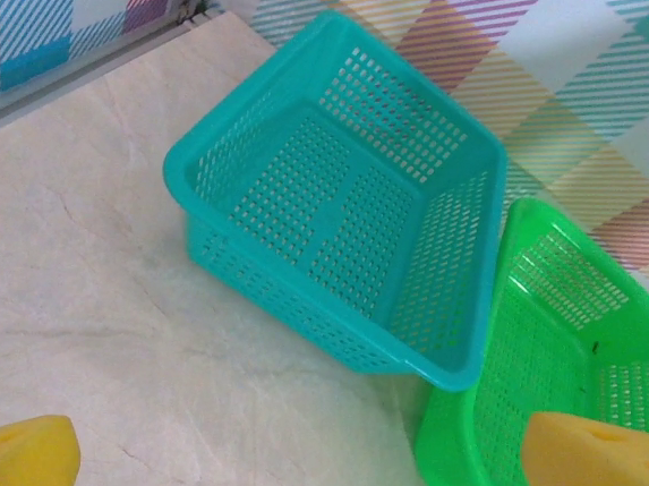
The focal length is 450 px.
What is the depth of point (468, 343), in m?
0.33
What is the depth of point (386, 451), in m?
0.37
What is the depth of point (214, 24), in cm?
54.7
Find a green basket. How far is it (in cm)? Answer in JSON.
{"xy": [575, 347], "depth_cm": 56.5}
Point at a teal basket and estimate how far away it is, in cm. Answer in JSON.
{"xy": [339, 188], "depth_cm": 49.9}
